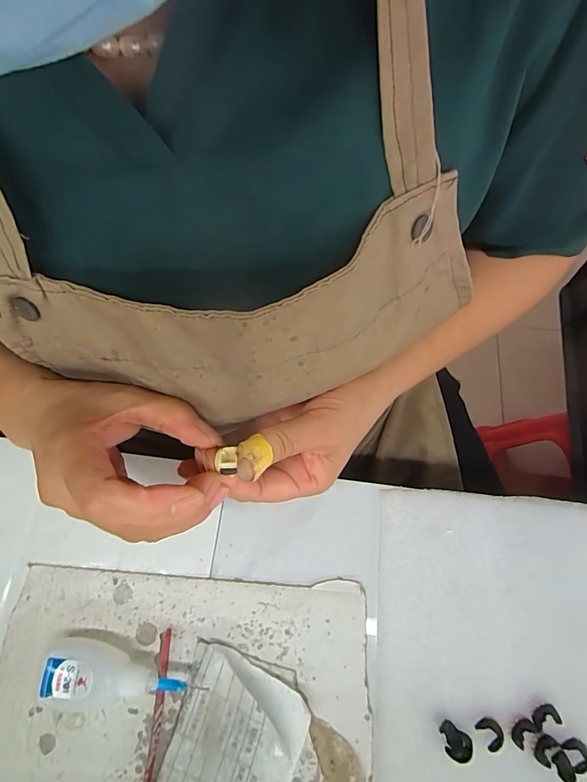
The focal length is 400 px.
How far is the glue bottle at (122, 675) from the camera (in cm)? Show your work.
Edges: (41, 669), (187, 688)
Real size ≈ 8.9 cm
Size in pixels = √((187 − 41)² + (688 − 669)²) = 147 px
Depth = focal length × real size / size in pixels = 400 × 8.9 / 147 = 24.2 cm
